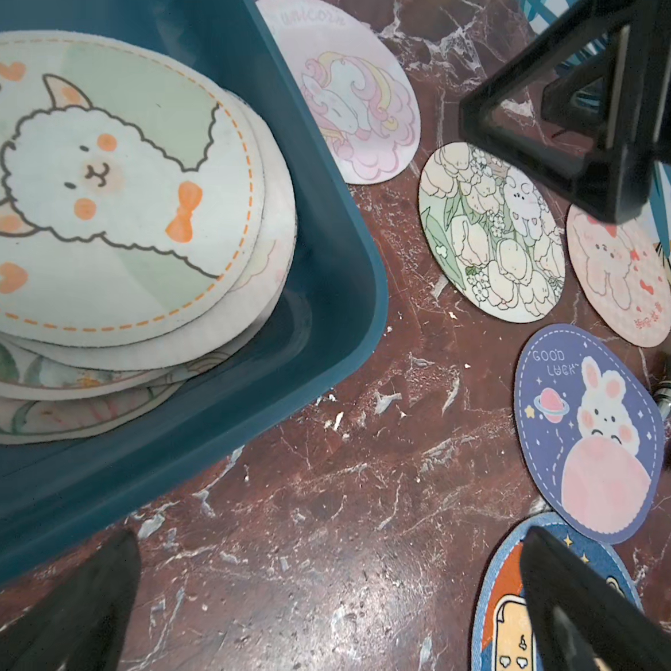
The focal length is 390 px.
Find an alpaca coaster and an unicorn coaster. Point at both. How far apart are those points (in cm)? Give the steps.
Alpaca coaster: at (64, 165), depth ≈ 19.9 cm
Unicorn coaster: at (348, 74), depth ≈ 34.9 cm
Gap in the image plane ≈ 20.4 cm
Depth gap = 34.9 − 19.9 = 15.0 cm
Distance = √(gap in the image plane² + depth gap²) = √(20.4² + 15.0²) = 25.3 cm
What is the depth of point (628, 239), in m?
0.473
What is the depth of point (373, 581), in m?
0.236
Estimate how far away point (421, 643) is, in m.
0.236
